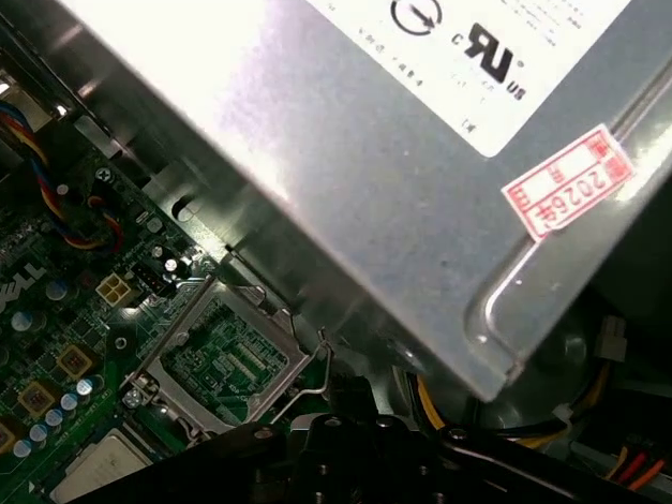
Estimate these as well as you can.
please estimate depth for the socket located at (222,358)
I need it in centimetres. Roughly 17.4 cm from the viewpoint.
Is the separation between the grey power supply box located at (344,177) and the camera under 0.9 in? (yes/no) no
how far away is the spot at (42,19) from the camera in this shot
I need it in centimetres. Depth: 6.3 cm.
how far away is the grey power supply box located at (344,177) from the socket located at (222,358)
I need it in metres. I'd say 0.148 m.
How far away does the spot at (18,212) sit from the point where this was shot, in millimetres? 173 mm.
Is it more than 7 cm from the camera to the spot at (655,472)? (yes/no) yes
